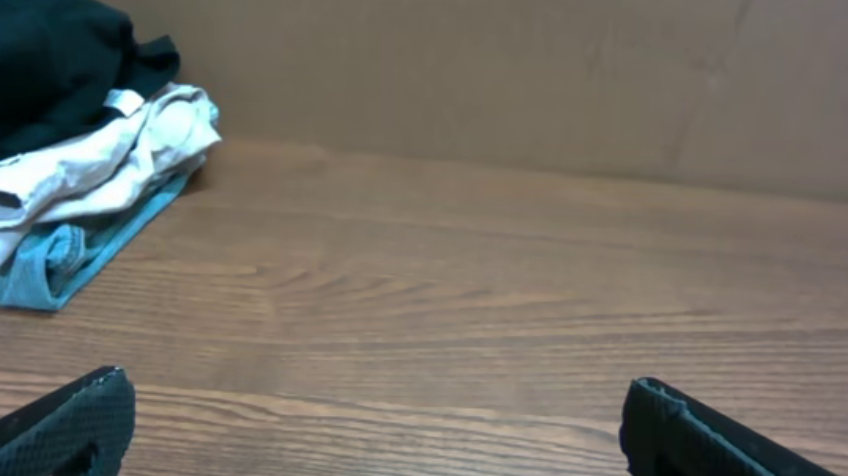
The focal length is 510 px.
Query: wrist camera: gripper needs up or down to point at the black garment located at x=11, y=49?
Result: up
Query: What is the distance between the camera and the black garment located at x=11, y=49? (Unit: millimetres) Leave out the unit.
Result: 328
Query: How far should the end effector advance along its axis to be level with the white garment located at x=176, y=137? (Unit: millimetres) Leave out the unit.
Result: 357
Query: Do we move right or left to line up with the white garment located at x=176, y=137?
Result: left
Query: If I wanted my jaws lined up with the black garment located at x=11, y=49, how far would I slide sideways? (Unit: millimetres) Leave out the unit. Count left as positive.
Result: +241
